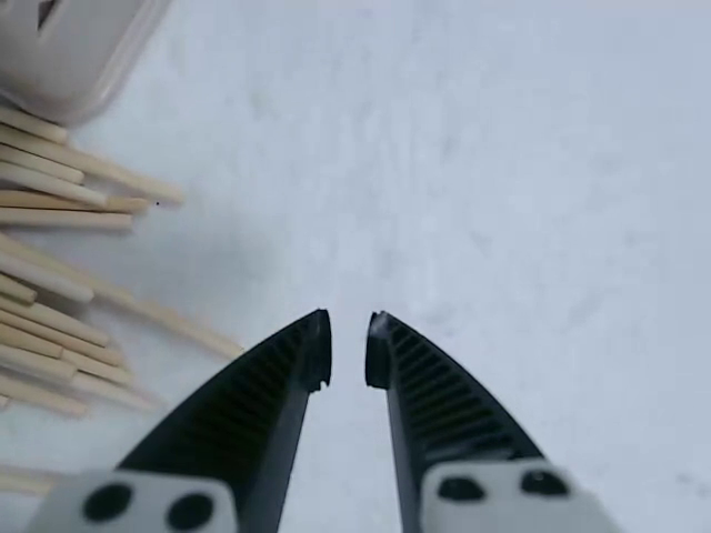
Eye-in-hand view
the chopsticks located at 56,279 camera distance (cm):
15.9
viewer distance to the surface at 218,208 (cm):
17.5
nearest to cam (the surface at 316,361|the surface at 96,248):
surface at 316,361
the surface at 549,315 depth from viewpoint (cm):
19.0
